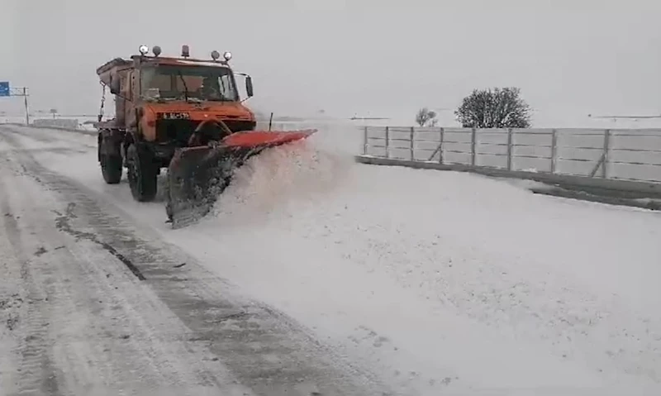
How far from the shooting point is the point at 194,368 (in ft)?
13.7

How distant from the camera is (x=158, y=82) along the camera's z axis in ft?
35.8

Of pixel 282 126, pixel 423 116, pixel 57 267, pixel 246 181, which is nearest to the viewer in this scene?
pixel 57 267

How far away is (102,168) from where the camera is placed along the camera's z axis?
1520 centimetres

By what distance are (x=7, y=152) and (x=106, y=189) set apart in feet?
49.9

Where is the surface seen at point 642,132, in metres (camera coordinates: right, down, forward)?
(5.71, -1.19, 11.55)

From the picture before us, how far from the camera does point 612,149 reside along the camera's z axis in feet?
39.0

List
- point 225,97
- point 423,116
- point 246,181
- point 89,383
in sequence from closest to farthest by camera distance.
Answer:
point 89,383
point 246,181
point 225,97
point 423,116

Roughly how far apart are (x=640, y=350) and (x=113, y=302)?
166 inches

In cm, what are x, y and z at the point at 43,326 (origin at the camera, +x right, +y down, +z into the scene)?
(-225, 101, 496)

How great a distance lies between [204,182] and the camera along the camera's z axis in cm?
911

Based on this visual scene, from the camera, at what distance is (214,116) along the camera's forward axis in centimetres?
1048

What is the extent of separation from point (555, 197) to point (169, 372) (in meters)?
8.48

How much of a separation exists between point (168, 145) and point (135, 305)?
5475mm

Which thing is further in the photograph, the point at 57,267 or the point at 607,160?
the point at 607,160

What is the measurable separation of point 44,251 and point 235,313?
341 cm

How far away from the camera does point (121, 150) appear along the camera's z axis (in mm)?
12906

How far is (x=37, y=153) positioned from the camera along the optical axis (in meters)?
25.4

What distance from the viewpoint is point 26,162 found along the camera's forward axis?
20.9m

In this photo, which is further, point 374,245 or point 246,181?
point 246,181

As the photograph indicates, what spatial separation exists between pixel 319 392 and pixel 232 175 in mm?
5694

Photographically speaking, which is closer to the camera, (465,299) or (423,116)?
(465,299)

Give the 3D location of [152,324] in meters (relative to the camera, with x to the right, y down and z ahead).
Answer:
(-1.41, 1.00, 5.00)
